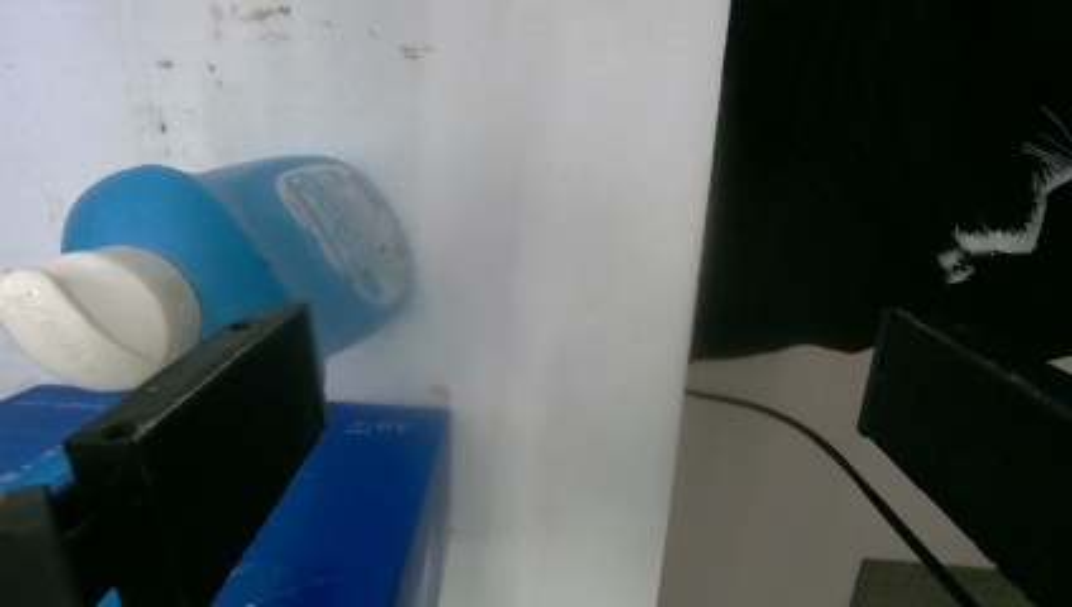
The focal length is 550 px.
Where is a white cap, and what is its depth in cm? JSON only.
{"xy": [99, 309], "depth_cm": 11.4}
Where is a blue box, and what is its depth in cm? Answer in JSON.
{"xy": [347, 547], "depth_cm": 20.9}
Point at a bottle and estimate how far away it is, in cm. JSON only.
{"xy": [206, 246], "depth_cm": 14.0}
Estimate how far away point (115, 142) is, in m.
0.29
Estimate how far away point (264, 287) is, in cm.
15.2
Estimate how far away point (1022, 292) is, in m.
0.35
